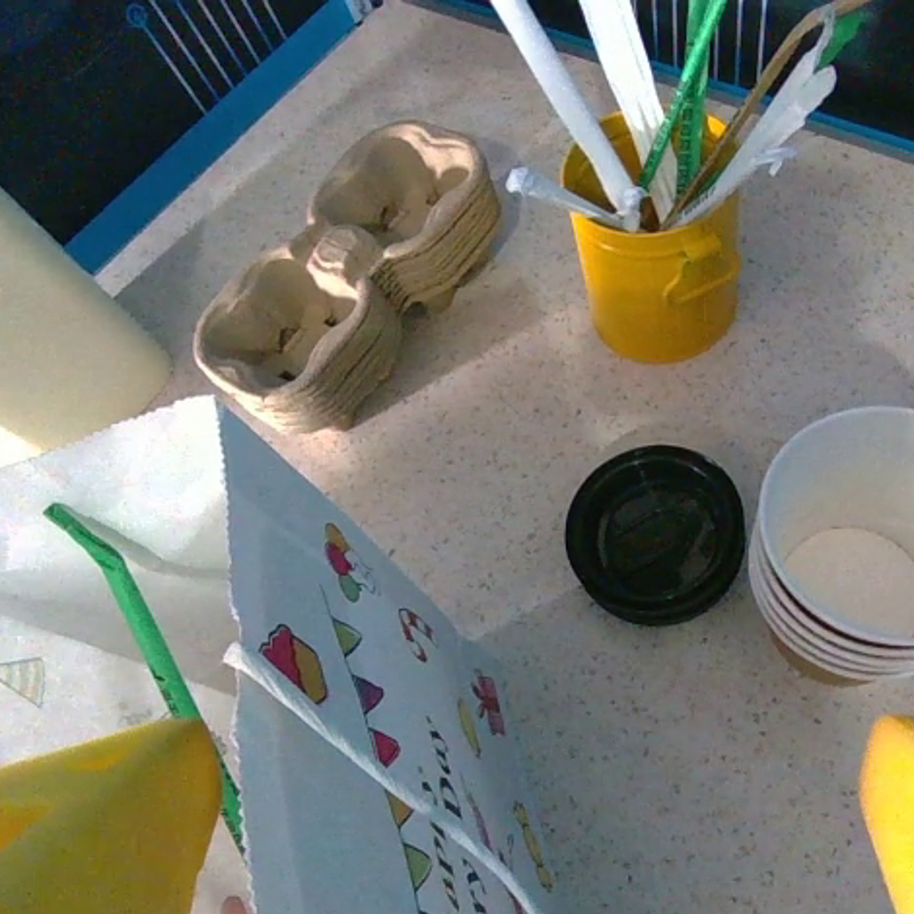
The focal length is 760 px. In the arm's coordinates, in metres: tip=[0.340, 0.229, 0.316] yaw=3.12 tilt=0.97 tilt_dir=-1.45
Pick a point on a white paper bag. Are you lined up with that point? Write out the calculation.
White paper bag: at (339, 778)
Going straight down, the gripper lands at: (666, 849)
Gap right in the picture ≈ -0.058 m
Gap up in the picture ≈ 0.006 m
Picture right, in the arm's axes = (cos(yaw), sin(yaw)) = (cos(3.12), sin(3.12)) = (-1.000, 0.022)
Picture up, in the arm's axes = (-sin(yaw), cos(yaw)) = (-0.022, -1.000)
Move = gap right × picture right + gap up × picture up = -0.058 × (-1.000, 0.022) + 0.006 × (-0.022, -1.000) = (0.058, -0.007) m
Target = tip + move = (0.340, 0.229) + (0.058, -0.007) = (0.398, 0.222) m
Distance to move = √(0.058² + (-0.007)²) = 0.058 m
Lined up (within 0.02 m)? 0.058 ≥ 0.02, so no
